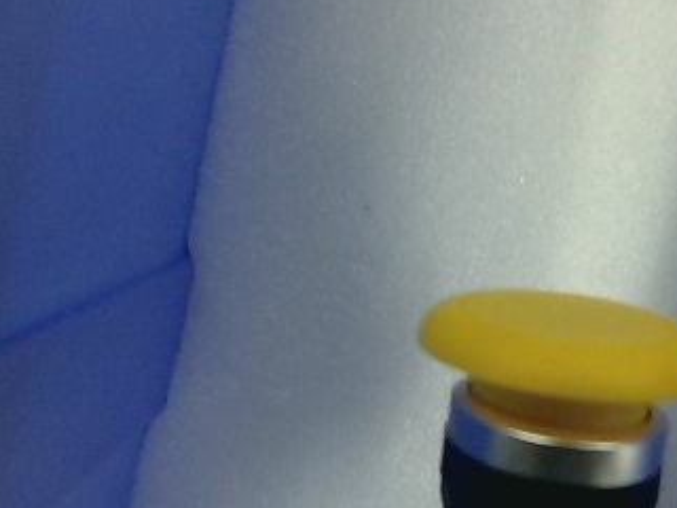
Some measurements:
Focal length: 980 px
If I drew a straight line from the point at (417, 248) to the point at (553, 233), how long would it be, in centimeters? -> That's roughly 2.9 centimeters.
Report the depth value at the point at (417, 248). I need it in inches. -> The camera is 8.1 inches from the point at (417, 248).
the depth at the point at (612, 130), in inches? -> The point at (612, 130) sits about 7.9 inches away.
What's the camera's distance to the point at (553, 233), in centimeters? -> 20.4 centimeters, roughly.
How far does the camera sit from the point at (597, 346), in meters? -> Around 0.136 meters.
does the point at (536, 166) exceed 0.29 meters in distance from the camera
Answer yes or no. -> No.
